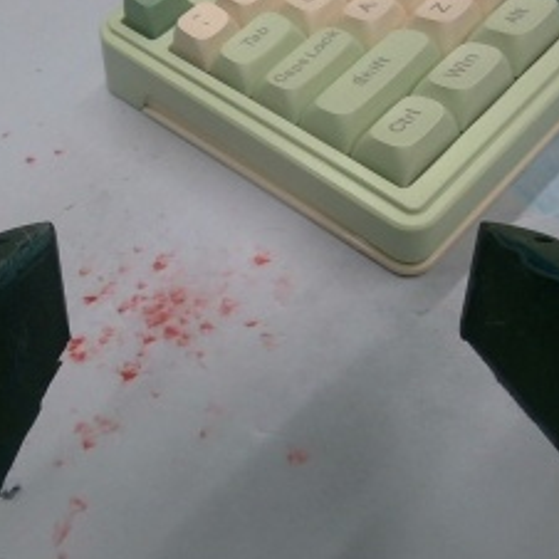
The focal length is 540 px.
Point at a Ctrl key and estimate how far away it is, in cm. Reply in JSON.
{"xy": [414, 134], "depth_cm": 13.2}
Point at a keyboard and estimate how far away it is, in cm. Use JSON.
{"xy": [382, 100], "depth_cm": 14.2}
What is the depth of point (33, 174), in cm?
20.5
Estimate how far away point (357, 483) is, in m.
0.12
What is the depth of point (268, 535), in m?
0.12
